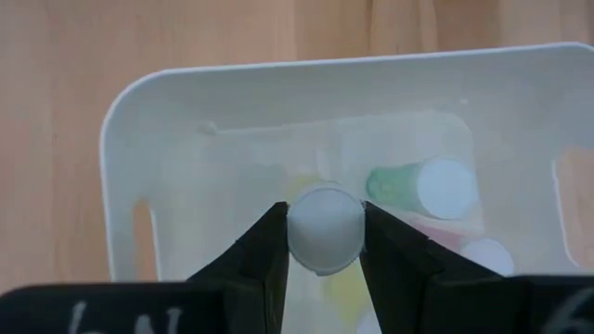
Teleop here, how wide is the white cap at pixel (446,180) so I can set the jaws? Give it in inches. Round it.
1 in
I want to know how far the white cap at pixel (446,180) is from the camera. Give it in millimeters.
124 mm
